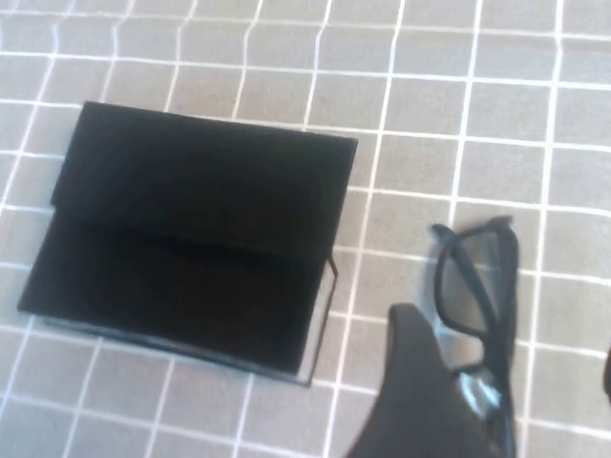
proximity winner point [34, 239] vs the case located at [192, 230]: the case located at [192, 230]
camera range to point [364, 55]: 377 mm
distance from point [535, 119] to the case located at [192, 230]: 209 mm
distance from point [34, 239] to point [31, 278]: 69 mm
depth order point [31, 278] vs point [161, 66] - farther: point [161, 66]
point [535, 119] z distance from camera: 343 mm
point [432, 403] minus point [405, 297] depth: -247 mm
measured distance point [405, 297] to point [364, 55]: 162 mm
